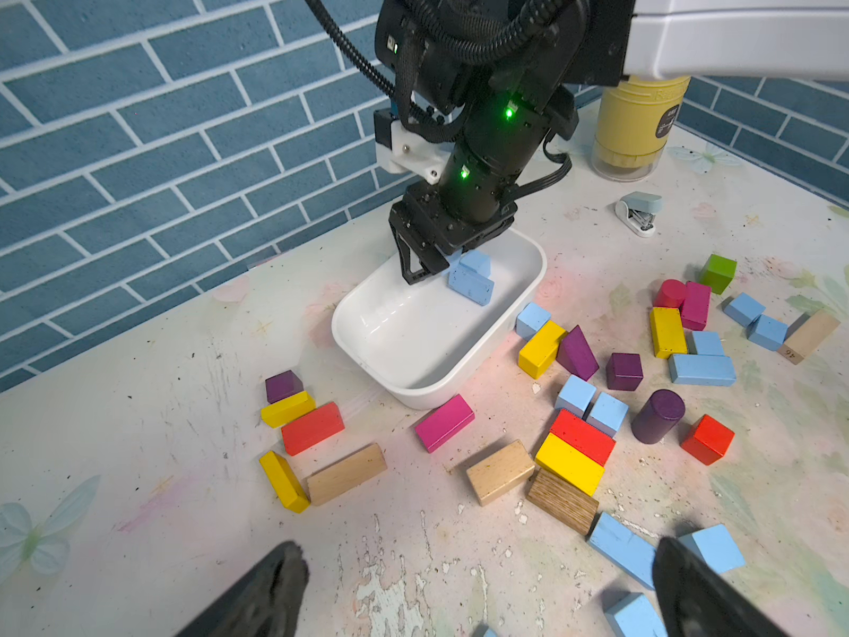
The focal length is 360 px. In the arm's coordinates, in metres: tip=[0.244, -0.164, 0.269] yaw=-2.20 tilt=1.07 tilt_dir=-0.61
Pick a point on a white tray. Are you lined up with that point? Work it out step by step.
White tray: pixel (418, 335)
Spot straight below the gripper: (490, 585)
Error right in the picture: about -0.083 m
Error up in the picture: about 0.246 m
Picture right, in the arm's axes = (cos(yaw), sin(yaw)) = (cos(-2.20), sin(-2.20)) = (-0.589, -0.808)
Picture up, in the arm's axes = (-sin(yaw), cos(yaw)) = (0.808, -0.589)
Move = error right * picture right + error up * picture up = -0.083 * (-0.589, -0.808) + 0.246 * (0.808, -0.589) = (0.248, -0.078) m
Target = tip + move = (0.244, -0.164) + (0.248, -0.078) = (0.492, -0.242) m
Distance to move = sqrt(0.248^2 + (-0.078)^2) = 0.260 m
Lined up (within 0.02 m)? 0.260 >= 0.02, so no
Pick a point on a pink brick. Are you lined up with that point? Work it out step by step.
Pink brick: pixel (453, 414)
Spot straight below the gripper: (490, 585)
Error right in the picture: about -0.034 m
Error up in the picture: about 0.141 m
Picture right, in the arm's axes = (cos(yaw), sin(yaw)) = (cos(-2.20), sin(-2.20)) = (-0.589, -0.808)
Picture up, in the arm's axes = (-sin(yaw), cos(yaw)) = (0.808, -0.589)
Move = error right * picture right + error up * picture up = -0.034 * (-0.589, -0.808) + 0.141 * (0.808, -0.589) = (0.134, -0.056) m
Target = tip + move = (0.244, -0.164) + (0.134, -0.056) = (0.378, -0.220) m
Distance to move = sqrt(0.134^2 + (-0.056)^2) = 0.145 m
Lined up (within 0.02 m)? 0.145 >= 0.02, so no
